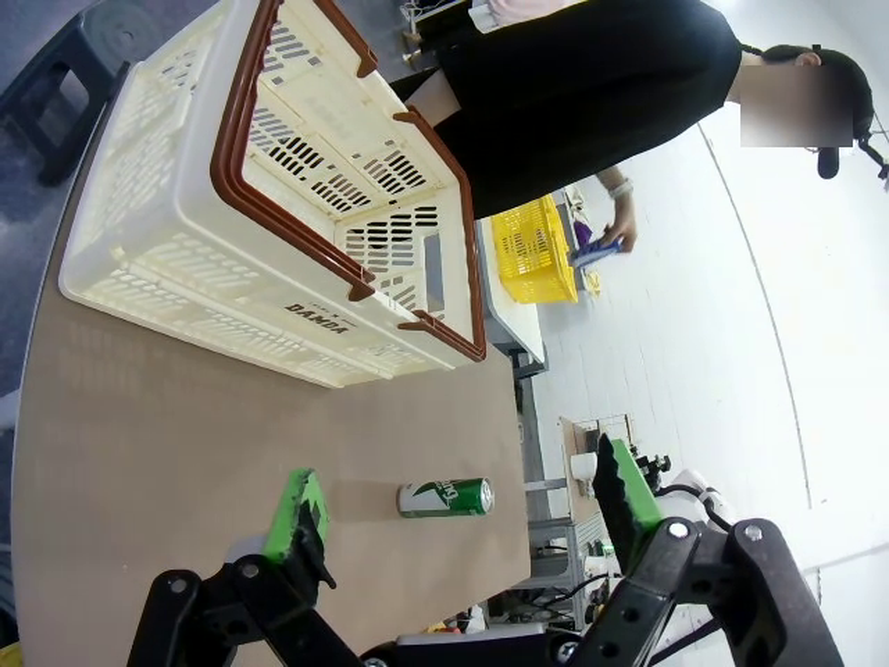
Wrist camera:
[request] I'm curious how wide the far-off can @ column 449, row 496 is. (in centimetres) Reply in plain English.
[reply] Edge to edge, the far-off can @ column 449, row 496 spans 5.0 cm.
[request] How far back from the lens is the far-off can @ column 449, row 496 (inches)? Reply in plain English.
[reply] In this image, the depth of the far-off can @ column 449, row 496 is roughly 26.8 in.
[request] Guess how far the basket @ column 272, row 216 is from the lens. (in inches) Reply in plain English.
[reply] From where the picture was taken, the basket @ column 272, row 216 is about 10.0 in away.
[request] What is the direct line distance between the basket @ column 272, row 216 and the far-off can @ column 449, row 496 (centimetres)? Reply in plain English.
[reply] The estimated distance from the far-off can @ column 449, row 496 to the basket @ column 272, row 216 is 52.1 cm.
